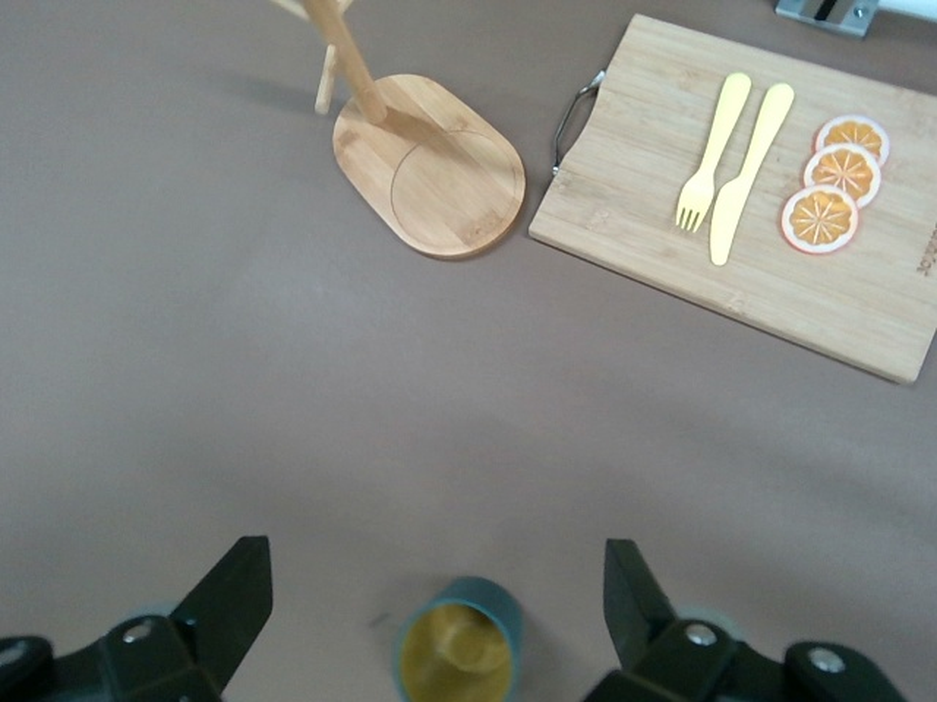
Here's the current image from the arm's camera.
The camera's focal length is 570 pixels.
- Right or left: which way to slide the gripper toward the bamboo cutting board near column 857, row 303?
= right
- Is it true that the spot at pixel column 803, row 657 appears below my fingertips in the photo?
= yes
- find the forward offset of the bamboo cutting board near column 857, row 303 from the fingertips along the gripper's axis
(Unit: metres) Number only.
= 0.294
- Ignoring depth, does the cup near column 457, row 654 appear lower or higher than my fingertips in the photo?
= lower
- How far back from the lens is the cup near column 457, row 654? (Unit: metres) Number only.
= 0.454
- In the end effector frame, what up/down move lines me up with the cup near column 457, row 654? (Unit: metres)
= 0.202 down
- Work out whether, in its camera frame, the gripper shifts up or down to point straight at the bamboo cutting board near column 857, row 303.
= up
